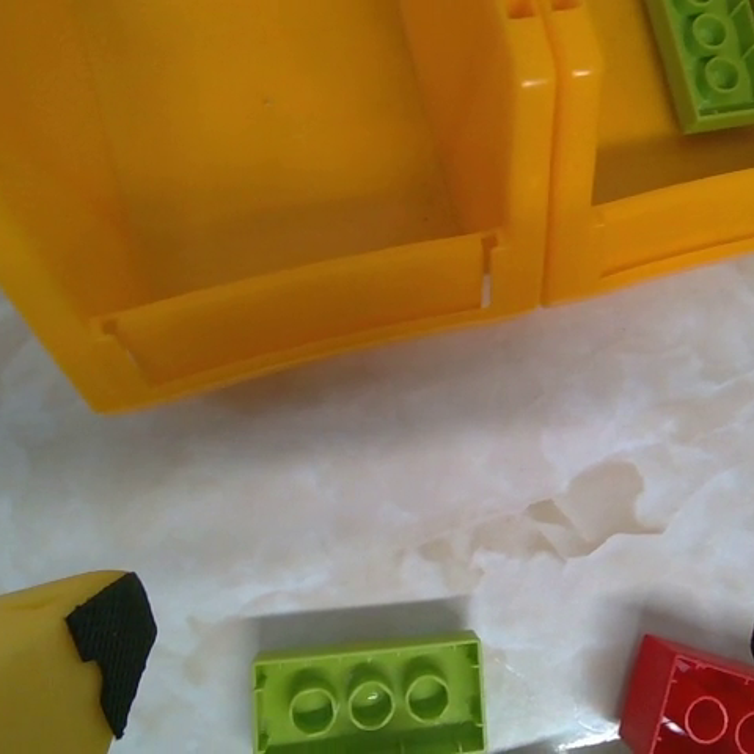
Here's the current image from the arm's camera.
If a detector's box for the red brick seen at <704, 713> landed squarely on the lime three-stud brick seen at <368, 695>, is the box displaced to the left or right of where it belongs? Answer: left
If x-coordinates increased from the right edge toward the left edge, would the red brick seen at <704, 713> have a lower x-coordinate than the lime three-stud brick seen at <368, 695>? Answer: yes
